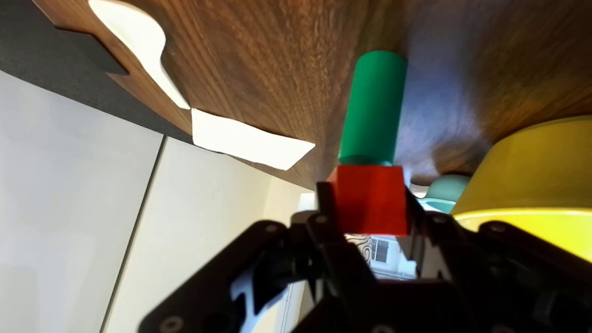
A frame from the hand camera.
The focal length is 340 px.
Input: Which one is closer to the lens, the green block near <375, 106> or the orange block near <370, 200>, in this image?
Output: the orange block
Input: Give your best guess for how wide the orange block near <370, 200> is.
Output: 3.0 centimetres
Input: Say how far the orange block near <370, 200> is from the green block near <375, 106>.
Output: 5.5 centimetres
